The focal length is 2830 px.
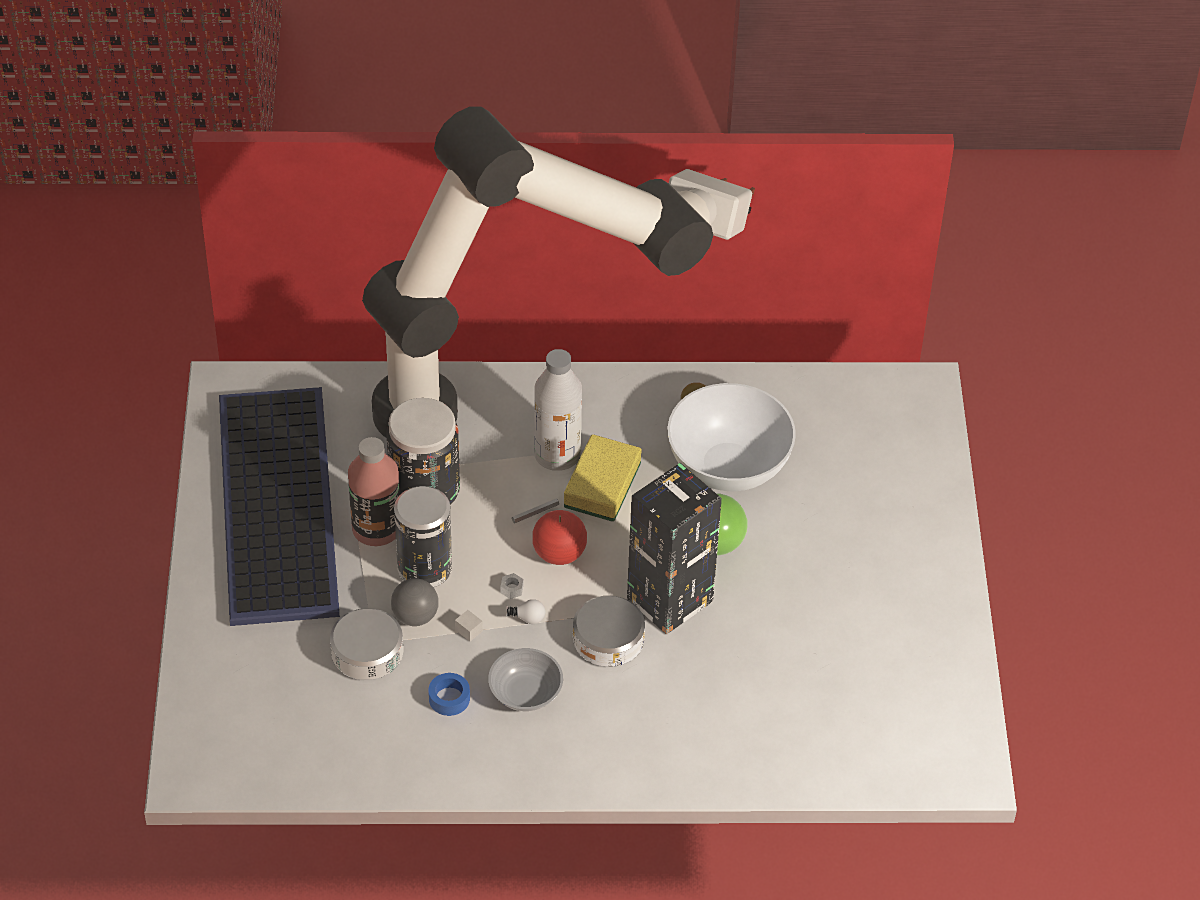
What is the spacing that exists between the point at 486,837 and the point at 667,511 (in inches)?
40.54

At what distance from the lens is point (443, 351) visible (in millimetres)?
4060

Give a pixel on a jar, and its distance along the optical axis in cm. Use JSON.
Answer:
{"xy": [425, 446], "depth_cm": 338.2}

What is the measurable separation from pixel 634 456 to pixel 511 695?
0.37 m

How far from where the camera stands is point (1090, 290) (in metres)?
4.84

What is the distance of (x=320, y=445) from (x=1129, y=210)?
196.3 centimetres

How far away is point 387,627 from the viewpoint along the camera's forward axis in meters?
3.32

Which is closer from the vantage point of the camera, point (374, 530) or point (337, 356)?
point (374, 530)

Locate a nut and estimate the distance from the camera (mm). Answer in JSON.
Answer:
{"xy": [514, 581], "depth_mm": 3407}

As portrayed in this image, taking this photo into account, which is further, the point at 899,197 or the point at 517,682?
the point at 899,197

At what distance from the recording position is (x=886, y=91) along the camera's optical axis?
194.45 inches

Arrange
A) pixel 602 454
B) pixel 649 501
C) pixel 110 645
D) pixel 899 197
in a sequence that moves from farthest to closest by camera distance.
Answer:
pixel 110 645 > pixel 899 197 > pixel 602 454 > pixel 649 501

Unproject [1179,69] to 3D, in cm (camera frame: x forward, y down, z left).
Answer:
(491.1, -66.0, -100.4)

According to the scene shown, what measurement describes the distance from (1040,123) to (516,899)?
70.58 inches

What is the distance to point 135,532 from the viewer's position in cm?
445.6

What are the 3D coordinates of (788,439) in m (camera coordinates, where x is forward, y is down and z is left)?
(3.511, -0.013, -0.234)

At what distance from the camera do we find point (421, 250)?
3.37 m

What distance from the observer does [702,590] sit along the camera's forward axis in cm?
336.2

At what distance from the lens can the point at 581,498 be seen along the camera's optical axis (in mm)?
3464
